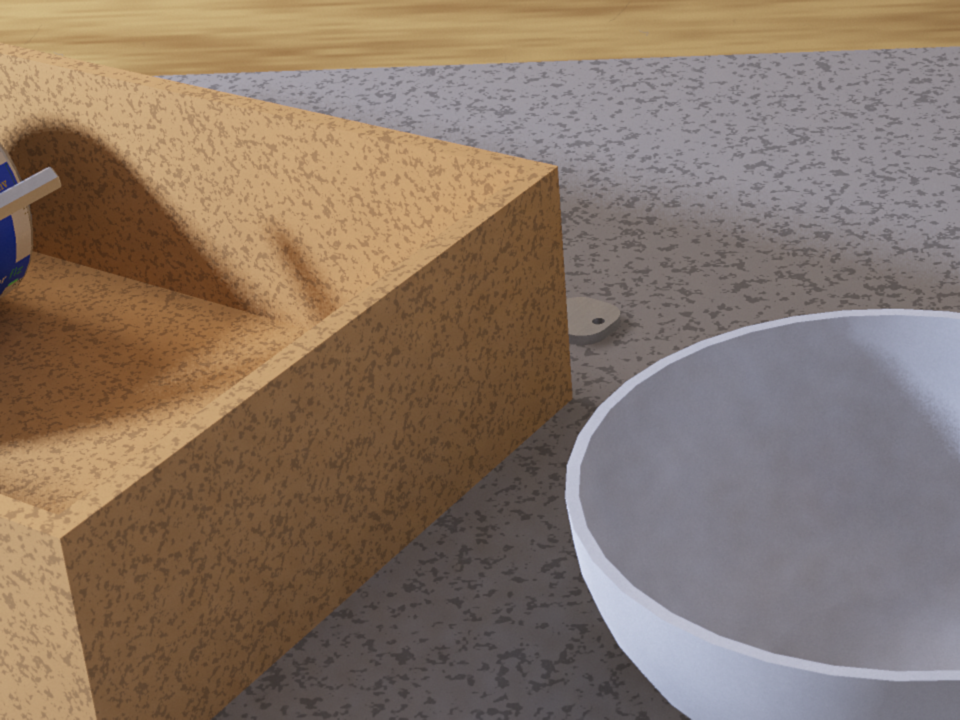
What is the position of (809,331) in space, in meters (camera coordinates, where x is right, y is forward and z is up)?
(0.083, 0.578, 0.007)

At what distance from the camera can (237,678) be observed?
1.838 ft

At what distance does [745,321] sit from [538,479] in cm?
10.3

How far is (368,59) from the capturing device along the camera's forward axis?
1.140 metres

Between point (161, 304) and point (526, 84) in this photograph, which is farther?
point (526, 84)

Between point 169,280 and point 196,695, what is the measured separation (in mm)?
219

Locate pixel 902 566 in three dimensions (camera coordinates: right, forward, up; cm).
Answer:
(10.6, 57.7, -5.2)

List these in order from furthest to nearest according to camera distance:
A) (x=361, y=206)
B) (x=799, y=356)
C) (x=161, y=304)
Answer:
1. (x=161, y=304)
2. (x=361, y=206)
3. (x=799, y=356)

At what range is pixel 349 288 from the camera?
69.2 centimetres

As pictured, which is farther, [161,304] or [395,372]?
[161,304]

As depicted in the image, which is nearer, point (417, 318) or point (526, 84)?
point (417, 318)

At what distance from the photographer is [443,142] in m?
0.650

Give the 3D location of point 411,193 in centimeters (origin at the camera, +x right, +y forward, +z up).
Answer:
(-2.0, 65.9, 4.8)

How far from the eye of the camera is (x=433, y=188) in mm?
653

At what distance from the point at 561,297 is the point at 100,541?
0.621 feet

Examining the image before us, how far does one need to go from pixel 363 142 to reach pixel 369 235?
30 mm

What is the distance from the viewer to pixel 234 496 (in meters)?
0.542

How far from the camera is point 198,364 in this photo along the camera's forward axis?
0.697 m

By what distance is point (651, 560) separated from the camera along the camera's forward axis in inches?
21.89

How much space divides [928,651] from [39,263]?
345 millimetres

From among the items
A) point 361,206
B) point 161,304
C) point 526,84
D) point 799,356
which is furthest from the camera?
point 526,84

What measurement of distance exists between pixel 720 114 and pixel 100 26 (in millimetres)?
424

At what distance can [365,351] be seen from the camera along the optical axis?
574 mm
